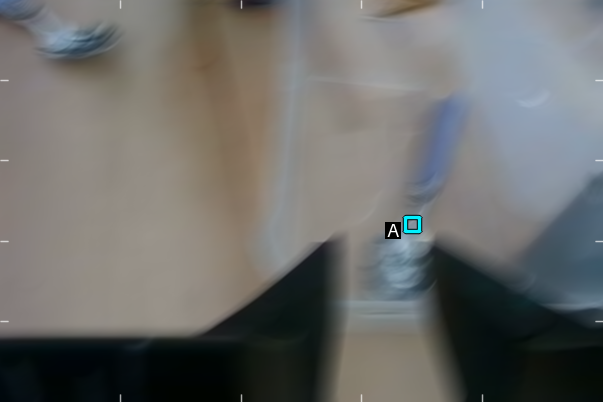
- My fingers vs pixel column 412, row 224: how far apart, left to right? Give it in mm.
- 26mm to the right
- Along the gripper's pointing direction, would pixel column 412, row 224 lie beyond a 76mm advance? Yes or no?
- yes
